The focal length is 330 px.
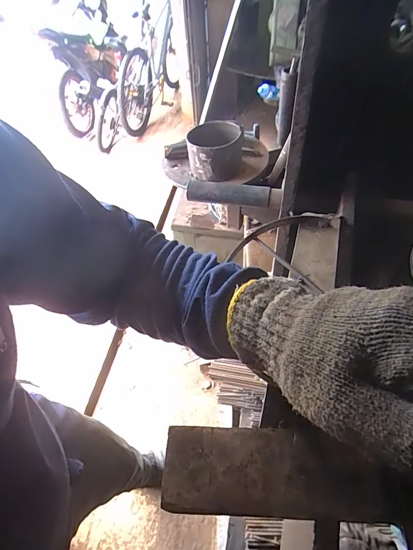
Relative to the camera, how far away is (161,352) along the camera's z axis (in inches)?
53.80

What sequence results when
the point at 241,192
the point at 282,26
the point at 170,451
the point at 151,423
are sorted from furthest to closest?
the point at 282,26 > the point at 151,423 > the point at 241,192 > the point at 170,451

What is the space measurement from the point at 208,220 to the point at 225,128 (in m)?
0.462

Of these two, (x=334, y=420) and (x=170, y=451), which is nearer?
(x=334, y=420)

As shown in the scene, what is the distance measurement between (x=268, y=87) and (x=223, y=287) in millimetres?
2270

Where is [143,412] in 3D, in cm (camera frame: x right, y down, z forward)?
(-23.3, 51.1, 121.1)

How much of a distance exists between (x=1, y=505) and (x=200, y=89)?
2678mm

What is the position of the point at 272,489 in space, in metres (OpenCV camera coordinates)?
(0.042, 0.136, 0.207)

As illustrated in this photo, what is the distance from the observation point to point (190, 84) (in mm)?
2473

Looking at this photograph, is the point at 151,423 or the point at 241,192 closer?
the point at 241,192

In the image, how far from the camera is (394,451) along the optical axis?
141 millimetres

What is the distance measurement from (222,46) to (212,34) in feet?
0.374

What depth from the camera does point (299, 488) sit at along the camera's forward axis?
0.676ft

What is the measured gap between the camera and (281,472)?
8.39 inches

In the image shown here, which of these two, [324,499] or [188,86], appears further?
[188,86]

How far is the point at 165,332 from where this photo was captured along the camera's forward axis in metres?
0.294

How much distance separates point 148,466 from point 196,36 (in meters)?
2.689

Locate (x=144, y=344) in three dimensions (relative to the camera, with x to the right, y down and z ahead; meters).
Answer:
(-0.270, 0.304, 1.422)

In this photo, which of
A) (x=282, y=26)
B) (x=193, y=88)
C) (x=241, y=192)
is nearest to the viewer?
(x=241, y=192)

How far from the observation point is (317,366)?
0.555 ft

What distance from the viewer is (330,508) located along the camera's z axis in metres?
0.200

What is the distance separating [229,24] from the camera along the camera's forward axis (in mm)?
2169

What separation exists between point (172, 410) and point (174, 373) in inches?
5.38
